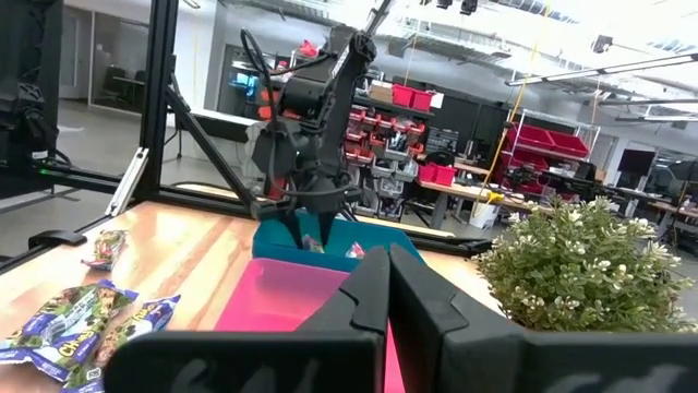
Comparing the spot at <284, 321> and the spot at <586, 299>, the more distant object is the spot at <284, 321>.
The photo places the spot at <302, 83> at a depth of 0.515 m.
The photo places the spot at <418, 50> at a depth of 4.392 m.
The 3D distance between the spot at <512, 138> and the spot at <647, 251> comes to 3.654 m.
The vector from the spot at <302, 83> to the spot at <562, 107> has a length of 4.989 m.
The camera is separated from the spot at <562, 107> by 4.521 m.
